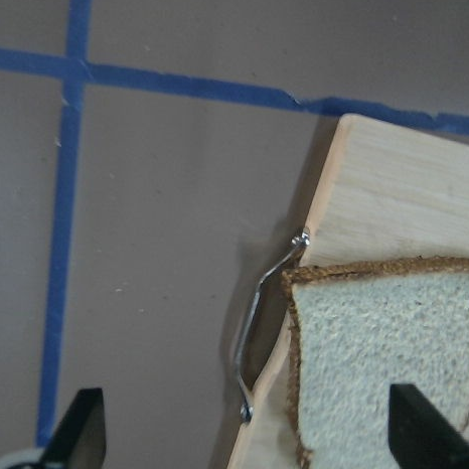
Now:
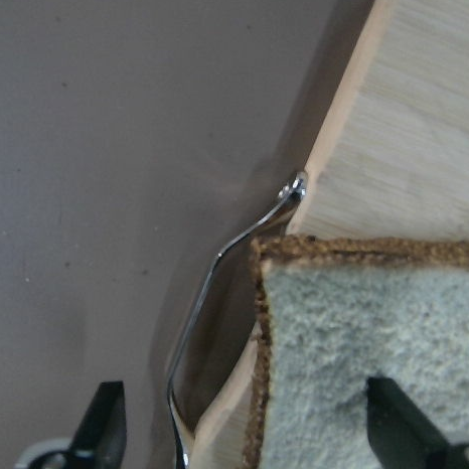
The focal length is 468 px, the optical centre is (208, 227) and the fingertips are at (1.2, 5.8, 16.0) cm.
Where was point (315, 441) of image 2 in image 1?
[330, 385]
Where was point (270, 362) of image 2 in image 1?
[300, 341]
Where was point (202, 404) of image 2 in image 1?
[255, 373]
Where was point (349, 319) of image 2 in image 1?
[343, 311]
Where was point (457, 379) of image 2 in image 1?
[407, 338]
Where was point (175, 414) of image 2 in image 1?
[241, 381]
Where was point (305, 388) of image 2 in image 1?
[321, 354]
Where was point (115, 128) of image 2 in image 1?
[190, 213]
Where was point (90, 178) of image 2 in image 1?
[176, 244]
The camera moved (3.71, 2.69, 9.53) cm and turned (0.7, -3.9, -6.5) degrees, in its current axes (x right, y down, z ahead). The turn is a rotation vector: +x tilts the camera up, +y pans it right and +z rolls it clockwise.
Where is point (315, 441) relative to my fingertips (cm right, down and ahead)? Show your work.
In image 1: (330, 385)
Lens distortion: small
With the camera's turn undone = (330, 385) rotated by (-0.7, 3.9, 6.5) degrees = (346, 409)
Parallax in y = 409 − 441 = -32 px
Pixels from centre = 409 − 227 = 182 px
Depth = (focal length × move down − pixels from centre × move ahead) / parallax = (468 × 2.69 − 182 × 9.53) / (-32) = (1258.92 − 1734.46) / (-32) = -475.54 / (-32) = 14.9 cm
Right of the camera = (x − centre x) × depth / focal length = (315 − 208) × 14.9 / 468 = 3.4 cm
Down from the camera = (y − centre y) × depth / focal length = (441 − 227) × 14.9 / 468 = 6.8 cm
Offset = (right, down, depth) − fingertips = (3.4, 6.8, 14.9) − (1.2, 5.8, 16.0) = (2.2, 1.0, -1.1) cm
Between the fingers? maybe
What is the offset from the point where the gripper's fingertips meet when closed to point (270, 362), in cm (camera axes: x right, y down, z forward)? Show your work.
In image 1: (300, 341)
Lens distortion: small
With the camera's turn undone = (300, 341) rotated by (-0.7, 3.9, 6.5) degrees = (320, 361)
Parallax in x = 320 − 270 = 50 px
Pixels from centre = 320 − 208 = 112 px
Depth = (focal length × move right − pixels from centre × move ahead) / parallax = (468 × 3.71 − 112 × 9.53) / 50 = (1736.28 − 1067.36) / 50 = 668.92 / 50 = 13.4 cm
Right of the camera = (x − centre x) × depth / focal length = (270 − 208) × 13.4 / 468 = 1.8 cm
Down from the camera = (y − centre y) × depth / focal length = (362 − 227) × 13.4 / 468 = 3.9 cm
Offset = (right, down, depth) − fingertips = (1.8, 3.9, 13.4) − (1.2, 5.8, 16.0) = (0.6, -1.9, -2.6) cm
Between the fingers? no
